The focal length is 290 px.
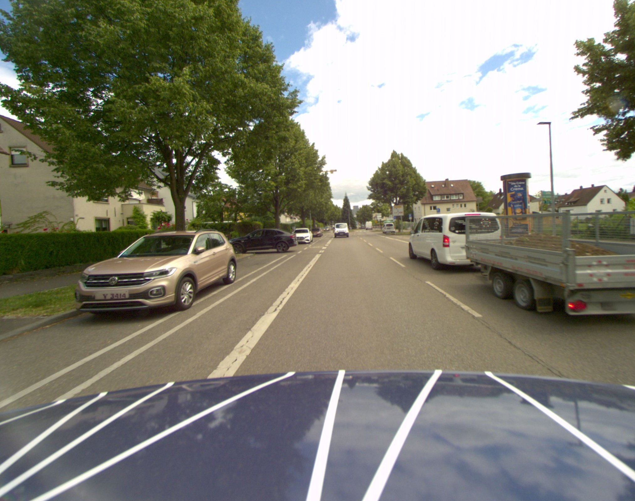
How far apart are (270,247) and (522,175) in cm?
1565

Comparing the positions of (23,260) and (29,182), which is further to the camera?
(29,182)

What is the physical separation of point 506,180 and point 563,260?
15.2 meters

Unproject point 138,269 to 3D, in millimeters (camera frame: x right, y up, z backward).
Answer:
(-3258, -338, -5640)

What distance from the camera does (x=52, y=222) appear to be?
25.1m

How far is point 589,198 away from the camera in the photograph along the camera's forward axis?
66742mm

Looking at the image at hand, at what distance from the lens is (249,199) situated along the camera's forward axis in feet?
86.6

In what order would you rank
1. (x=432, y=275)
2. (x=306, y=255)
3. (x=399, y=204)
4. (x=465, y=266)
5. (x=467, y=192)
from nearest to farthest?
(x=465, y=266)
(x=432, y=275)
(x=306, y=255)
(x=399, y=204)
(x=467, y=192)

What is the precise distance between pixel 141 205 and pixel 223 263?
90.7 feet

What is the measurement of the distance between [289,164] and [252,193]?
13.6ft

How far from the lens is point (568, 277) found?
11.3ft

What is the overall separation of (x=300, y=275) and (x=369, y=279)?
2537 millimetres

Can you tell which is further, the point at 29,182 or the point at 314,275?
the point at 29,182

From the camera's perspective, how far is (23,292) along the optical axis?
28.5 feet

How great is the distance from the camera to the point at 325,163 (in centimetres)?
2806

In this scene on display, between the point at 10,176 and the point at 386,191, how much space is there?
38716mm

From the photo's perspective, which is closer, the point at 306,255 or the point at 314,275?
the point at 314,275

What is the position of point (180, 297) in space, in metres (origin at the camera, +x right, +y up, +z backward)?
(-2.58, -0.87, -5.81)

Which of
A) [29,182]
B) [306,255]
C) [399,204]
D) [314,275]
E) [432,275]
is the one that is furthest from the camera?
[399,204]

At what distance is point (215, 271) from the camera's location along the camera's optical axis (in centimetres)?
733

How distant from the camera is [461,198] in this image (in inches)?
2767

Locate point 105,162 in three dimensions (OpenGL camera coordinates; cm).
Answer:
(-610, 258, -870)

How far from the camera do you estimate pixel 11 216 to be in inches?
990
